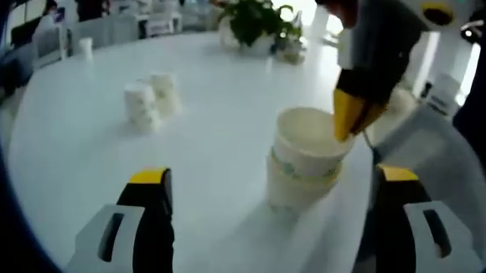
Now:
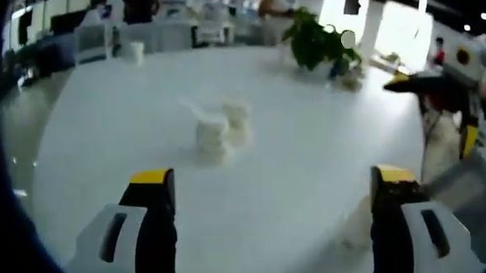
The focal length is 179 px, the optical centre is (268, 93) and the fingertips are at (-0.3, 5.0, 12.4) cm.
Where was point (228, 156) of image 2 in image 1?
[160, 128]
